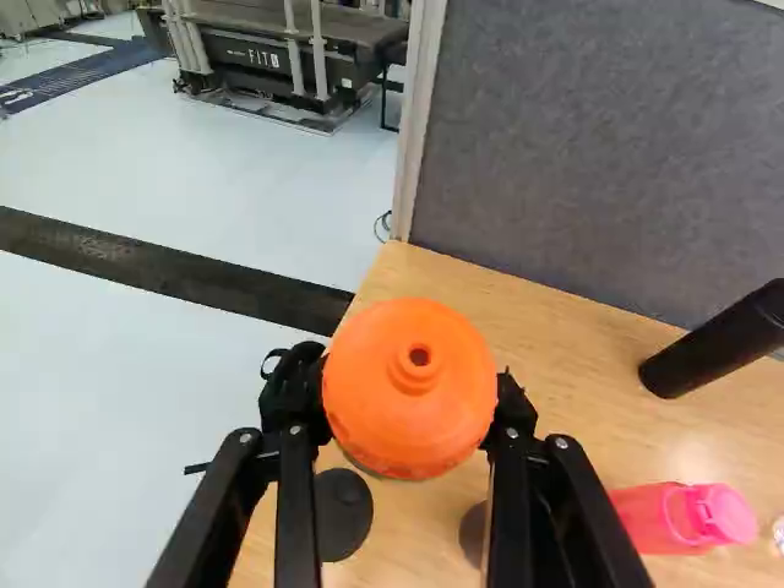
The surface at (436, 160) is 19 centimetres above the table.
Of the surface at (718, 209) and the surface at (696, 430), the surface at (718, 209) is higher.
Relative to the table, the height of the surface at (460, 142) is 23 centimetres.
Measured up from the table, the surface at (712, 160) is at 29 centimetres.
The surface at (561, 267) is 4 centimetres above the table.
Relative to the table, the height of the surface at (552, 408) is 0 centimetres.
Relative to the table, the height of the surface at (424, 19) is 37 centimetres.
